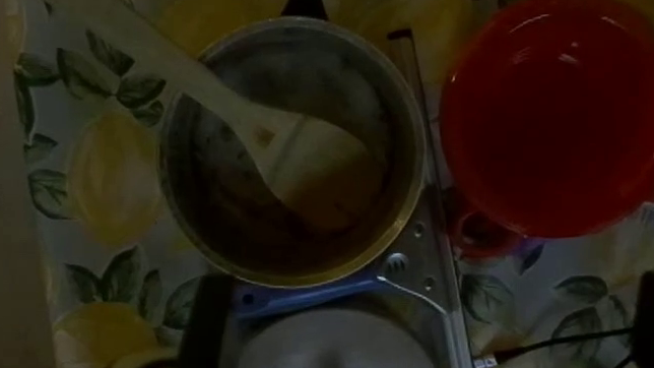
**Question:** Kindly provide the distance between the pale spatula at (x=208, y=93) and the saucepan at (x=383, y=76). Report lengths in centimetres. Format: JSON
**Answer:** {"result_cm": 10.6}

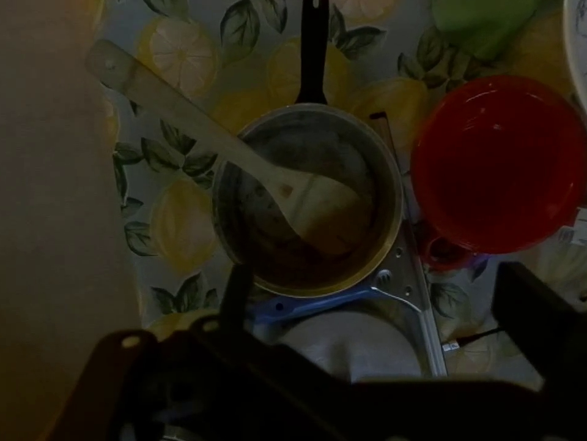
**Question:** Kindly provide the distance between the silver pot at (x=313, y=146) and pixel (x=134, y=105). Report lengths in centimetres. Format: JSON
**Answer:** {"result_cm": 17.4}

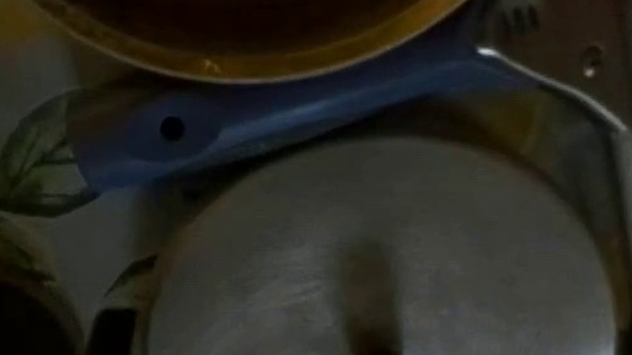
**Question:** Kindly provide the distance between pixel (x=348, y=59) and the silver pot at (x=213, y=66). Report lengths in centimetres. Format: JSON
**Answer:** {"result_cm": 3.4}

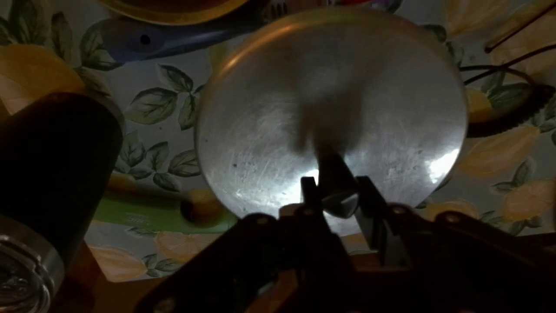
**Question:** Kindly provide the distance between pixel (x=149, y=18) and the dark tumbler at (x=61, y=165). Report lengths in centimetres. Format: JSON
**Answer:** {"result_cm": 10.8}

